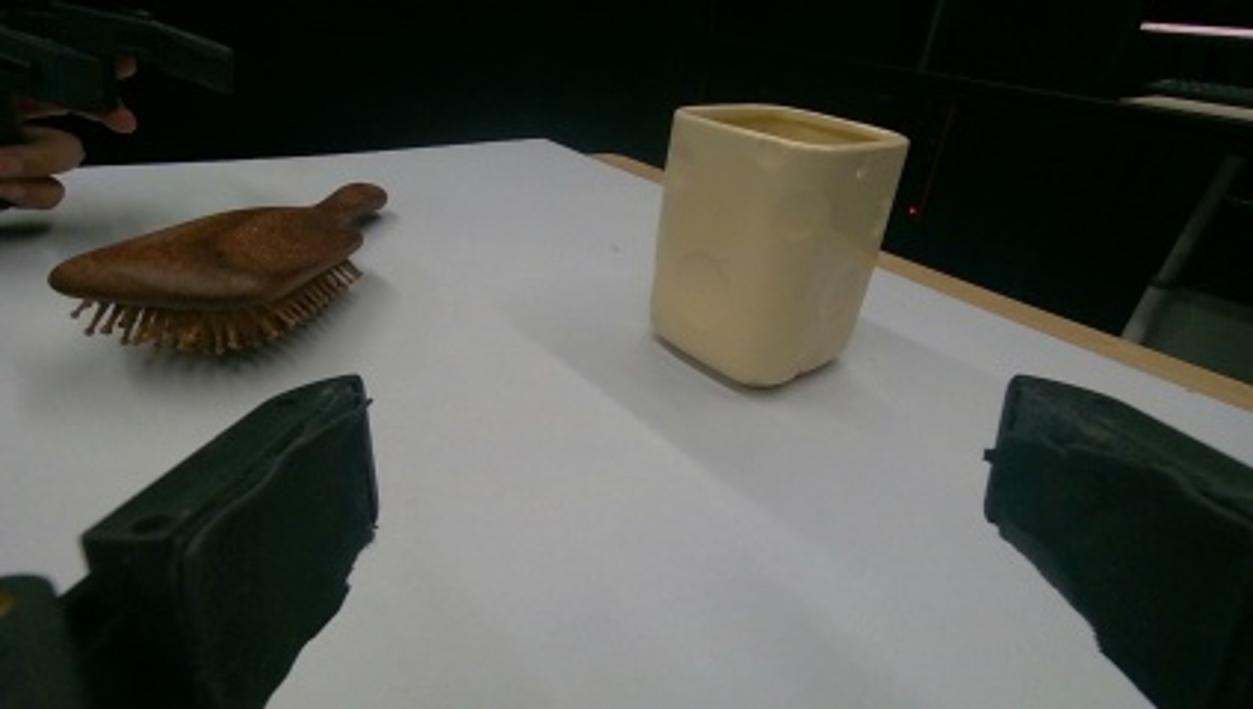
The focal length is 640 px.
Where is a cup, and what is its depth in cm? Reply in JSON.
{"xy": [775, 246], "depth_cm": 25.1}
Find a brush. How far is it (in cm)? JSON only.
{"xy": [223, 273], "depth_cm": 24.5}
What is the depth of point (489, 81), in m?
1.216
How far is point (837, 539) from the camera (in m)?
0.215
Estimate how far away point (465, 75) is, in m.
1.177
